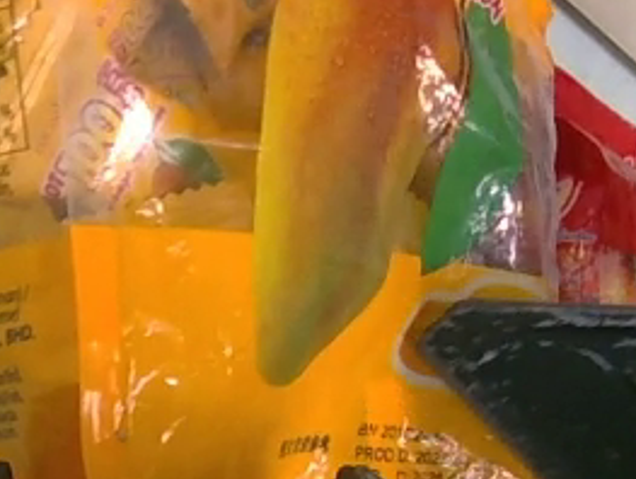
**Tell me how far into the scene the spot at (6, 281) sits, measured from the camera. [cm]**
Looks like 13.1 cm.

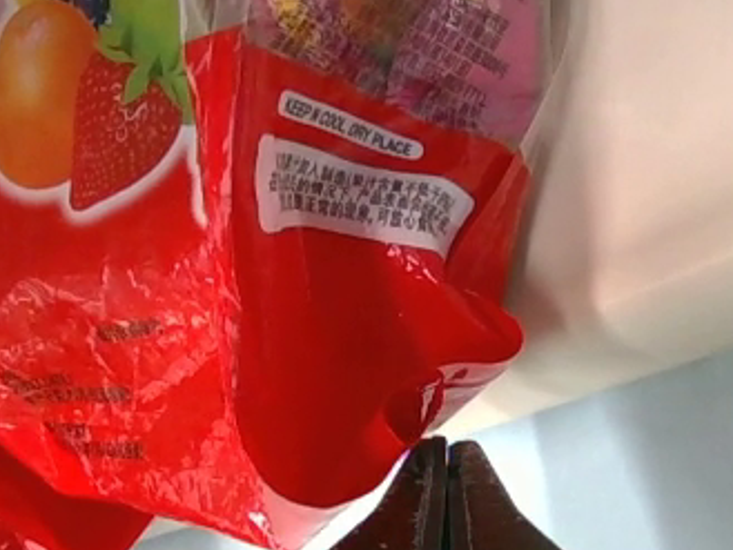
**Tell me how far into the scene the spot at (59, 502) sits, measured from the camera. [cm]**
Looks like 21.7 cm.

